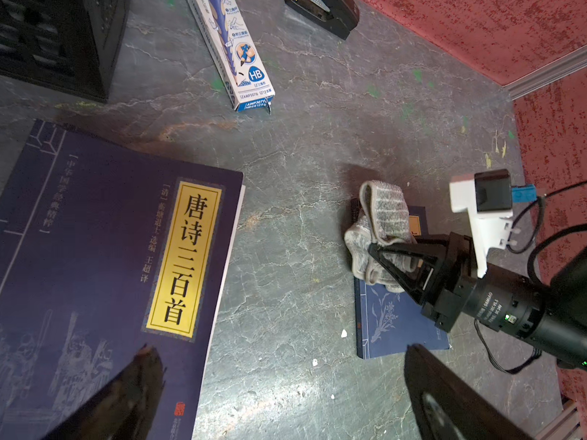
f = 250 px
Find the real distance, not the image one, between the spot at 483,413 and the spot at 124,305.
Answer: 0.178 metres
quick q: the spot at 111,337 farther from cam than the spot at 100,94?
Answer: no
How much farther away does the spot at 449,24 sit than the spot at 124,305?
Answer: 0.340 metres
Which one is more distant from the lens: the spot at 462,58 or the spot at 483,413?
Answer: the spot at 462,58
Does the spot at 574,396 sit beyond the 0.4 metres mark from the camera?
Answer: yes
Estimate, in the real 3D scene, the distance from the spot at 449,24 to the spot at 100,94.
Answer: 0.607 metres
